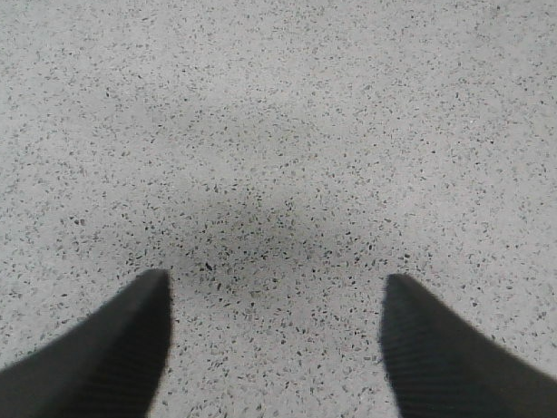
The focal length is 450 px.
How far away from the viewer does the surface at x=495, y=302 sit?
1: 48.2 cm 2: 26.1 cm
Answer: 2: 26.1 cm
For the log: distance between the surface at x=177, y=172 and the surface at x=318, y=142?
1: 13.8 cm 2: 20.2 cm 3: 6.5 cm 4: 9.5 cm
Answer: 4: 9.5 cm
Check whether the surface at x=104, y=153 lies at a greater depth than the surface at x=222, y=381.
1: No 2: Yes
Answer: 2: Yes
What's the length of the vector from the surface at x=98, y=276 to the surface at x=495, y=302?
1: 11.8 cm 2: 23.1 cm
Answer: 2: 23.1 cm
